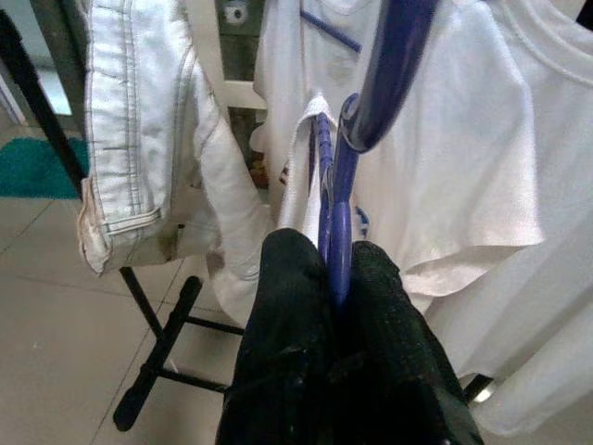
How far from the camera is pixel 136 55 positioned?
269mm

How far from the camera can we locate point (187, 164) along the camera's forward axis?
0.341m

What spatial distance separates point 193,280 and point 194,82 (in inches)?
34.41

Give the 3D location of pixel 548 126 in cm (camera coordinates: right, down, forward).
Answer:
(20.8, -7.4, 30.5)

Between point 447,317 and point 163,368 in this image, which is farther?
point 163,368

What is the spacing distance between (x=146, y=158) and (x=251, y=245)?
0.418 ft

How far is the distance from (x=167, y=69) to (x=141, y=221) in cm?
14.9

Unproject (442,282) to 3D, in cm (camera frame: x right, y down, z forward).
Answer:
(13.4, 5.9, 33.9)

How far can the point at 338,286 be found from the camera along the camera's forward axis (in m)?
0.073

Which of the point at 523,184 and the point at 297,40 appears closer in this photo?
the point at 523,184

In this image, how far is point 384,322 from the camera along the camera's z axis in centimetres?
6.5

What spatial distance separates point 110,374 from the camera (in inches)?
34.51

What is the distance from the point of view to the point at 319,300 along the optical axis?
68 millimetres

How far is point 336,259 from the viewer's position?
0.249ft

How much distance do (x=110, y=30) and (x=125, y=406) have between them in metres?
0.790

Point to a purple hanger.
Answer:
(335,198)

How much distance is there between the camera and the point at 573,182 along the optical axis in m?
0.307

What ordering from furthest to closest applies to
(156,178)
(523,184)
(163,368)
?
(163,368)
(156,178)
(523,184)
